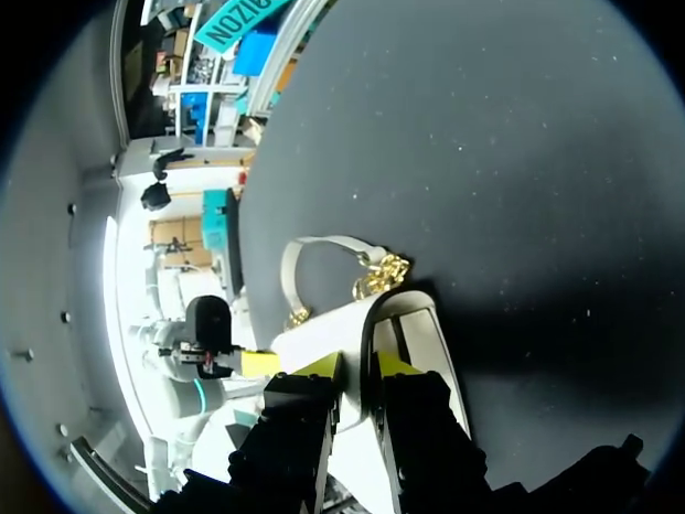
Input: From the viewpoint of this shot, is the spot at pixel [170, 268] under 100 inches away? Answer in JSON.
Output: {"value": true}
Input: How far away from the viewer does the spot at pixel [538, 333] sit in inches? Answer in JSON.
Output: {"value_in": 2.7}
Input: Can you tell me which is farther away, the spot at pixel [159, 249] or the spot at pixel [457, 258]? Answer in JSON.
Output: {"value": "spot at pixel [159, 249]"}
